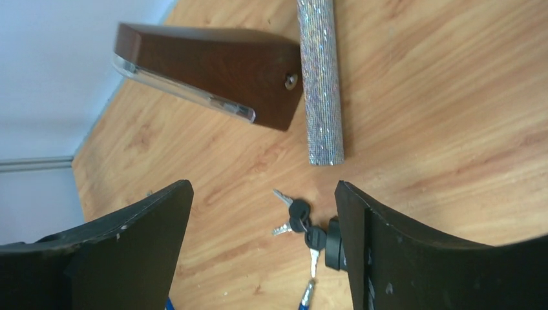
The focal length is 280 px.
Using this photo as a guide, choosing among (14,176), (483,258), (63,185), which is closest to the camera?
(483,258)

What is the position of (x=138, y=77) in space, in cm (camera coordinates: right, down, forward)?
(-10.5, -6.1, 21.9)

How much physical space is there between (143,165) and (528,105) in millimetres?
610

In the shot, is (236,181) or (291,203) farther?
(236,181)

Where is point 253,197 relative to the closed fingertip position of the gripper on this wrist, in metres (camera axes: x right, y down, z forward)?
(-0.020, 0.046, 0.254)

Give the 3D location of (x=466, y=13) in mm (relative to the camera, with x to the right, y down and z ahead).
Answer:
(172, -123, 241)

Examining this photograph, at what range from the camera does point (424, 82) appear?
0.865 feet

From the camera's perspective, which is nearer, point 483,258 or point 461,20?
point 483,258

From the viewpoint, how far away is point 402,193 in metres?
0.280

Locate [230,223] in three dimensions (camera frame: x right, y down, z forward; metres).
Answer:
(-0.064, 0.109, 0.435)

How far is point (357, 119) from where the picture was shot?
0.305m

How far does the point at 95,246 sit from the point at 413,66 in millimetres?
292

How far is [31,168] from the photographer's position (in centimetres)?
82.4

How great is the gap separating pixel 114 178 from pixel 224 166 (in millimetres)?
396

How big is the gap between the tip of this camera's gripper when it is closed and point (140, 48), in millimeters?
146

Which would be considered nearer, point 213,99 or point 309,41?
point 213,99

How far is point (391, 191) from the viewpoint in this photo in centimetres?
28.7

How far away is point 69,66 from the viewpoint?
0.571 metres

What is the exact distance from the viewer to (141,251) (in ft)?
0.308

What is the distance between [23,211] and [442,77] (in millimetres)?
1022

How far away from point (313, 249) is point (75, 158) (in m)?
0.834

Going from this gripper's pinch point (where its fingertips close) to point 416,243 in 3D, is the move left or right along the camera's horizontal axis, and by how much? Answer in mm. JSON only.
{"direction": "right", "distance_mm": 39}

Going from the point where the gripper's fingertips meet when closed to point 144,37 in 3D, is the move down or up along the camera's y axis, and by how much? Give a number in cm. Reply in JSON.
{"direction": "up", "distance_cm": 10.5}

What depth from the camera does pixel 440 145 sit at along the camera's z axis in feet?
0.847

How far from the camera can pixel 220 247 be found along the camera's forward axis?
45.3cm

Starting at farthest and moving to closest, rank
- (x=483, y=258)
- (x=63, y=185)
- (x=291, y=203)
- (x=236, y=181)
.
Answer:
1. (x=63, y=185)
2. (x=236, y=181)
3. (x=291, y=203)
4. (x=483, y=258)

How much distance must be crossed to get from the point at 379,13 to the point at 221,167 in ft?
0.979
